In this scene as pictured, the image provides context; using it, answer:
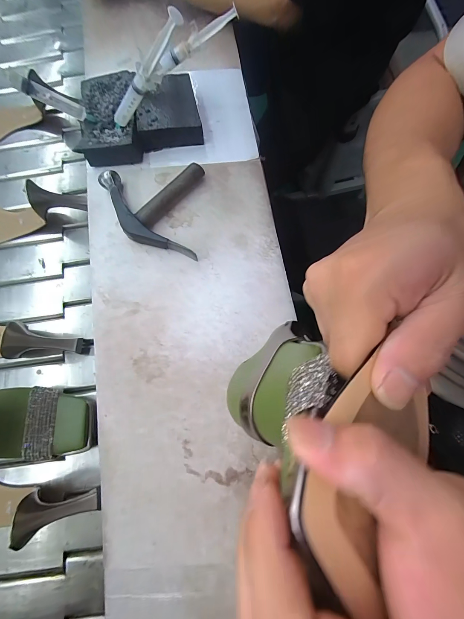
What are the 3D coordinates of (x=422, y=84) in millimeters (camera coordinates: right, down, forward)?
(171, -202, 248)

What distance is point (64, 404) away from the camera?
13.76 inches

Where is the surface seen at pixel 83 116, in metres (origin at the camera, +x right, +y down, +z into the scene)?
(-0.200, -0.260, 0.373)

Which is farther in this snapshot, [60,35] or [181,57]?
[60,35]

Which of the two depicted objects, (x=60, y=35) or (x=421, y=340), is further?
(x=60, y=35)

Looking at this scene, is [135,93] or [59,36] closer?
[135,93]

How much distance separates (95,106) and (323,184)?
0.909 m

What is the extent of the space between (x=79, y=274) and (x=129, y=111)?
235 millimetres

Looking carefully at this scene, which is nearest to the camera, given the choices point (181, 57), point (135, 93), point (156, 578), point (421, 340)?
point (421, 340)

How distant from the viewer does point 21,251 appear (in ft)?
1.441

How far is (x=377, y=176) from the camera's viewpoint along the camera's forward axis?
0.222m

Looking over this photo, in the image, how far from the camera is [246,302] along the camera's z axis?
348 millimetres

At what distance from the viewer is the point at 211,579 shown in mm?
279

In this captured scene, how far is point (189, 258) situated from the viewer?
0.363m

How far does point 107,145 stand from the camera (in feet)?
1.220

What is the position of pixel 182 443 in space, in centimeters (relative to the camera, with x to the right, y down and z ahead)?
(-5.6, 15.1, 31.2)

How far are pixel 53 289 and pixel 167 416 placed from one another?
27.0 centimetres

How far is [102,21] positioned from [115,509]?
74.2 centimetres

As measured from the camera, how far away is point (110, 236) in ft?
1.234

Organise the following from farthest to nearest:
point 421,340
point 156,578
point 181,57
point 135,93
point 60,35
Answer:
1. point 60,35
2. point 181,57
3. point 135,93
4. point 156,578
5. point 421,340

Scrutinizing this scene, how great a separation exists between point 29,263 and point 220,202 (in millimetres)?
316

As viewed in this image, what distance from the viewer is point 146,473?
0.306 m

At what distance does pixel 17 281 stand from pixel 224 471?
413 mm
